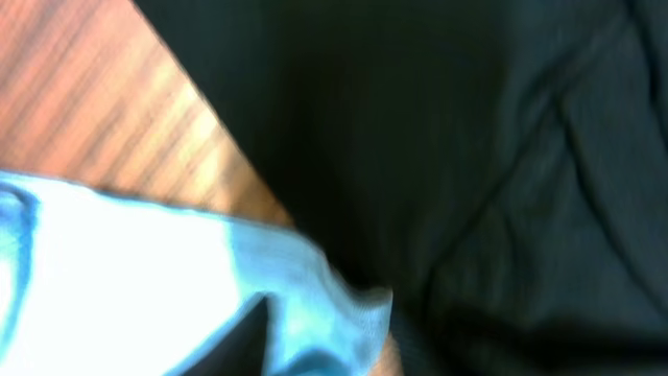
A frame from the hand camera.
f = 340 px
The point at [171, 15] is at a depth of 4 inches.
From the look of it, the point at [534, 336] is 5 inches from the camera.
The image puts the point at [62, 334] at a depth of 5 inches.
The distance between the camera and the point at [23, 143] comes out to 4 inches.
